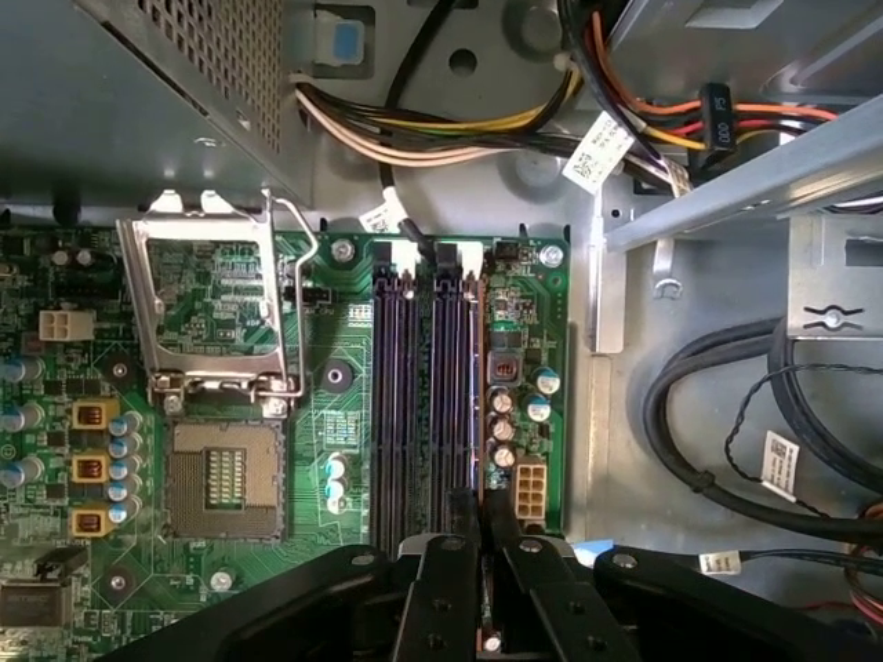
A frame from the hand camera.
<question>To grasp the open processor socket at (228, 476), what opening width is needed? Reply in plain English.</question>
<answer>The physical width of the open processor socket at (228, 476) comes out to 4.0 centimetres.</answer>
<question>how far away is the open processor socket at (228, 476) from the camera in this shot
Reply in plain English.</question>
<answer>The open processor socket at (228, 476) has a depth from the camera of 19.0 centimetres.</answer>
